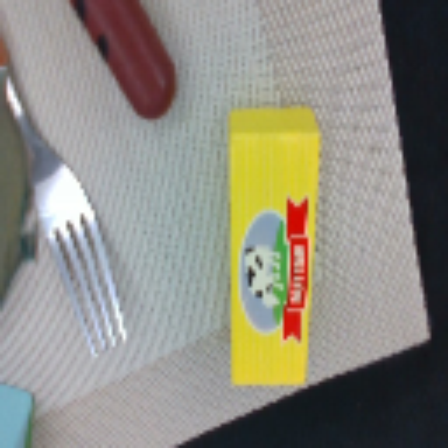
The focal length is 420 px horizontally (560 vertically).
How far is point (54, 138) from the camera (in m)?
0.189
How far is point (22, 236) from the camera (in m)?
0.189
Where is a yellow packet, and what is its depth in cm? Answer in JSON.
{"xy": [274, 152], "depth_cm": 17.1}
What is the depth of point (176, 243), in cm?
20.4
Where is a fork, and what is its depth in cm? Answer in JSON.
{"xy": [57, 197], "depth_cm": 19.2}
